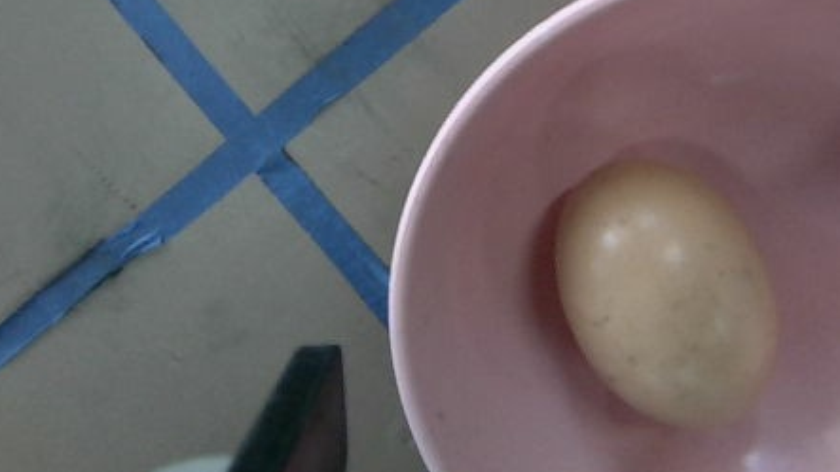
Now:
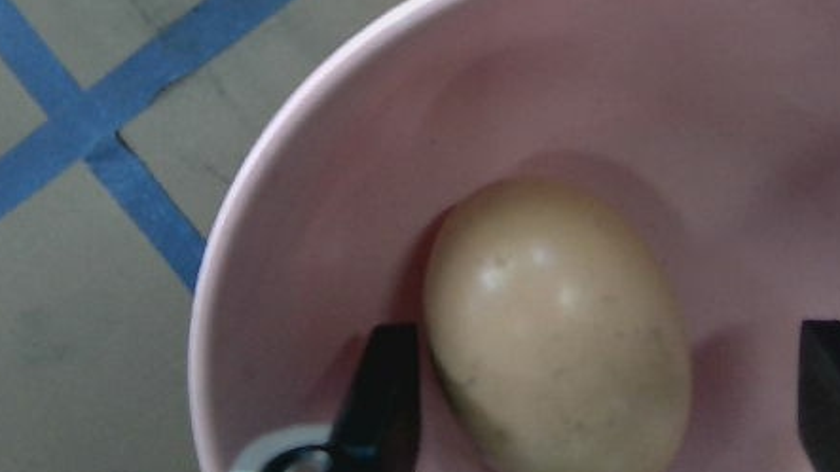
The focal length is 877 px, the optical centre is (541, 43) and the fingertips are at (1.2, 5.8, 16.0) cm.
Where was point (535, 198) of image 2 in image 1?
[642, 173]
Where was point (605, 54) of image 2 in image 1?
[685, 56]
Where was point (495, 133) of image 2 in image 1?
[601, 127]
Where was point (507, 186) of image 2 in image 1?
[615, 167]
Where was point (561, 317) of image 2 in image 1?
[673, 263]
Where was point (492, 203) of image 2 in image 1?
[607, 179]
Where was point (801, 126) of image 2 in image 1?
out of view
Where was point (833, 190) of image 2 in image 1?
out of view
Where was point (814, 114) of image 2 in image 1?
out of view
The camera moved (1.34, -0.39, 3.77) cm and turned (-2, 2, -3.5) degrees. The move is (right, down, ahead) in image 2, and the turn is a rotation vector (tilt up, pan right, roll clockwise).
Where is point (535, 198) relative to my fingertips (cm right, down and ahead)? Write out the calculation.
Match in image 1: (642, 173)
Lens distortion: small
Without the rotation = (642, 173) rotated by (2, -2, 3.5) degrees = (604, 146)
Shift in x = 604 - 535 = 69 px
Pixels from centre = 604 - 541 = 63 px
Depth = (focal length * move right - pixels from centre * move ahead) / shift = (877 * 1.34 - 63 * 3.77) / 69 = (1175.18 - 237.51) / 69 = 937.67 / 69 = 13.6 cm
Right of the camera = (x - centre x) * depth / focal length = (535 - 541) * 13.6 / 877 = -0.1 cm
Down from the camera = (y - centre y) * depth / focal length = (198 - 43) * 13.6 / 877 = 2.4 cm
From the fingertips = (right, down, depth) - fingertips = (-0.1, 2.4, 13.6) - (1.2, 5.8, 16.0) = (-1.3, -3.4, -2.4) cm
Would the fingertips close on that exact spot? no
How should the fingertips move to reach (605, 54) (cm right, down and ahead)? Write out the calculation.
Match in image 1: (685, 56)
Lens distortion: small
Without the rotation = (685, 56) rotated by (2, -2, 3.5) degrees = (654, 33)
Shift in x = 654 - 605 = 49 px
Pixels from centre = 654 - 541 = 113 px
Depth = (focal length * move right - pixels from centre * move ahead) / shift = (877 * 1.34 - 113 * 3.77) / 49 = (1175.18 - 426.01) / 49 = 749.17 / 49 = 15.3 cm
Right of the camera = (x - centre x) * depth / focal length = (605 - 541) * 15.3 / 877 = 1.1 cm
Down from the camera = (y - centre y) * depth / focal length = (54 - 43) * 15.3 / 877 = 0.2 cm
From the fingertips = (right, down, depth) - fingertips = (1.1, 0.2, 15.3) - (1.2, 5.8, 16.0) = (-0.1, -5.6, -0.7) cm
Would the fingertips close on that exact spot? no
